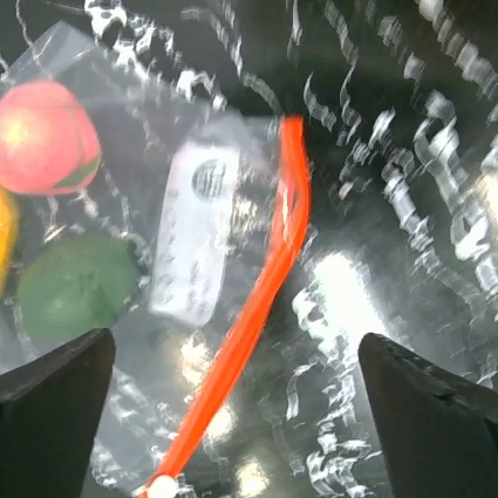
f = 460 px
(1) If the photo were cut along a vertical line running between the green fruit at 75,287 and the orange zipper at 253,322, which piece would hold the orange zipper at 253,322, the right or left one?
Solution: Right.
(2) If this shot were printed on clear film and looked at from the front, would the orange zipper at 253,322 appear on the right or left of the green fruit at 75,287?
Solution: Right.
